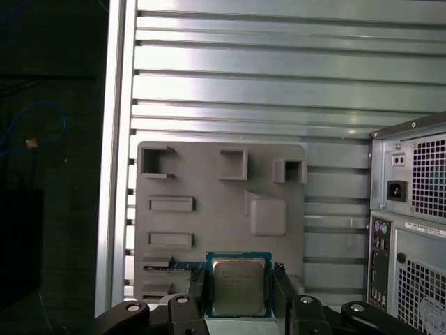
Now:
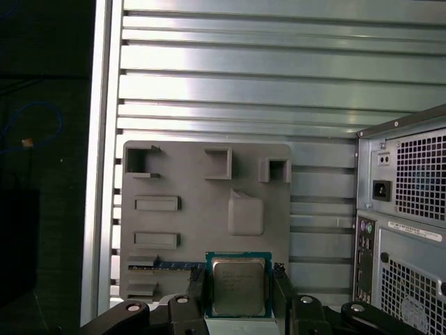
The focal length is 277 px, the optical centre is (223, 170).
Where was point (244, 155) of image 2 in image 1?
[258, 156]
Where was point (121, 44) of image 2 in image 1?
[135, 44]
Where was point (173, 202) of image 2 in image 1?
[187, 202]
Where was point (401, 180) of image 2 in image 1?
[417, 181]
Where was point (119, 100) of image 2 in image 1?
[133, 100]
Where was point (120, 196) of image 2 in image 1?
[134, 196]
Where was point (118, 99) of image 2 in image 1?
[132, 99]
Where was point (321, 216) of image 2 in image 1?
[335, 216]
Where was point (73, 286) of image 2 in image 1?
[77, 286]
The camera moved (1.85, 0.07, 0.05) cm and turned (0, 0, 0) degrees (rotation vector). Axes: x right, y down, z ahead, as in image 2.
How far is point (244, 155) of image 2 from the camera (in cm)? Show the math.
In image 1: (258, 156)
Lens distortion: small
Corrected for the turn = (258, 156) rotated by (0, 0, 0) degrees = (258, 156)
Shift in x = 258 - 244 = 14 px
Pixels from centre = 258 - 223 = 35 px
Depth = (focal length · move right - pixels from centre · move ahead) / shift = (277 · 1.85 - 35 · 0.05) / 14 = (512.45 - 1.75) / 14 = 510.7 / 14 = 36.5 cm
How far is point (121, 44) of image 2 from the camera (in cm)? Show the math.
In image 1: (135, 44)
Lens distortion: small
Corrected for the turn = (135, 44) rotated by (0, 0, 0) degrees = (135, 44)
Shift in x = 135 - 121 = 14 px
Pixels from centre = 135 - 223 = -88 px
Depth = (focal length · move right - pixels from centre · move ahead) / shift = (277 · 1.85 - (-88) · 0.05) / 14 = (512.45 - (-4.4)) / 14 = 516.85 / 14 = 36.9 cm
